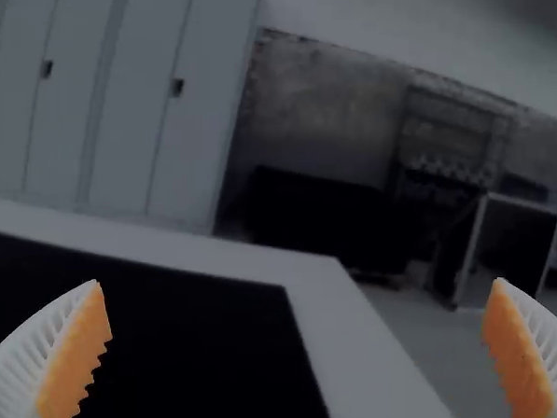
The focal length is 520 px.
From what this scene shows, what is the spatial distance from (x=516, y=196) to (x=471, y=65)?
129.6cm

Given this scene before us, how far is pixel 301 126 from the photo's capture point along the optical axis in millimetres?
4013

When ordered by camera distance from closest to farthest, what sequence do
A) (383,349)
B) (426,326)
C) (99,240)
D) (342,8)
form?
(383,349), (99,240), (426,326), (342,8)

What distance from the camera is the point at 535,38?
4.03 metres

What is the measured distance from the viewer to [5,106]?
127.19 inches

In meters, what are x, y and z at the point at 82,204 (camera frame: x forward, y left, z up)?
(3.496, 1.420, 0.033)

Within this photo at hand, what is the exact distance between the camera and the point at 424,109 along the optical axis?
4060 millimetres

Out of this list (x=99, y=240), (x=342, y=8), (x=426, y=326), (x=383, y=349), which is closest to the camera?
(x=383, y=349)

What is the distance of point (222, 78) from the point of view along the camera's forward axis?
11.127ft

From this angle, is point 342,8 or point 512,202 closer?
point 512,202

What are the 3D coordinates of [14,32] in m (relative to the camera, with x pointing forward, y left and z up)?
(3.086, 1.954, 1.306)

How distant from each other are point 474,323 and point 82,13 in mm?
3471

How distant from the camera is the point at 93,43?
320.5cm

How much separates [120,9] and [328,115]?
183.2cm

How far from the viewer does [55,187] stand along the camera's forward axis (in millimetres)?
3453

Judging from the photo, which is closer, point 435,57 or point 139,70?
point 139,70

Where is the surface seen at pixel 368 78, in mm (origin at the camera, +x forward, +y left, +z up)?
(3965, -711, 1040)

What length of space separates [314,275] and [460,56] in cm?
359.0

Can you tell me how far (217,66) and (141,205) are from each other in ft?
3.65

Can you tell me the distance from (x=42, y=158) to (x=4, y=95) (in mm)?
591

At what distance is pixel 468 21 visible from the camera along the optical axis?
393.3cm

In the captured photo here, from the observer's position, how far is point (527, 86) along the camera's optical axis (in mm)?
4143

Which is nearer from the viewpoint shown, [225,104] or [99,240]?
[99,240]
